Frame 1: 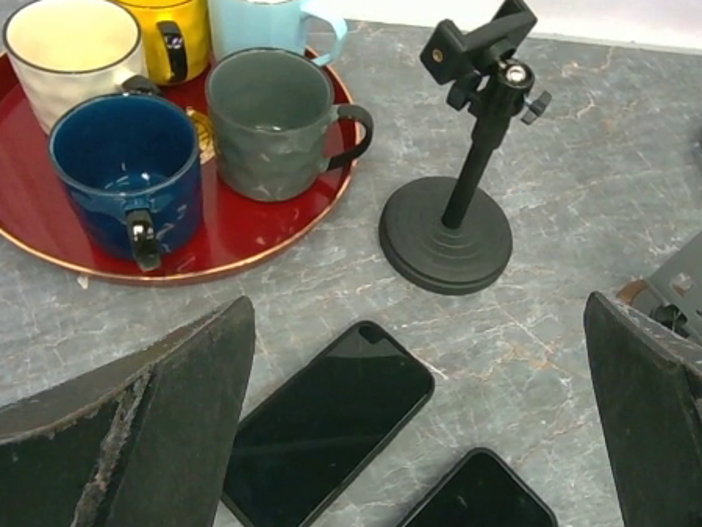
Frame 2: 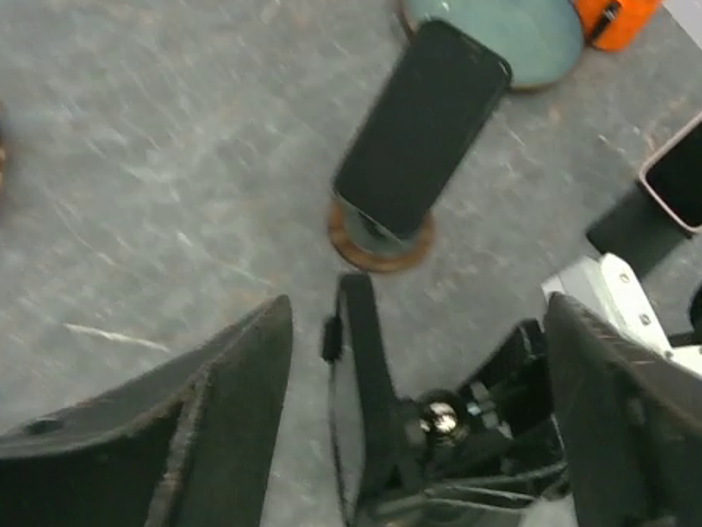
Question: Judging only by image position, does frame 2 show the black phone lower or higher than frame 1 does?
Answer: higher

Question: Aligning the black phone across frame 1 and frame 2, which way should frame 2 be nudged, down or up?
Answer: down

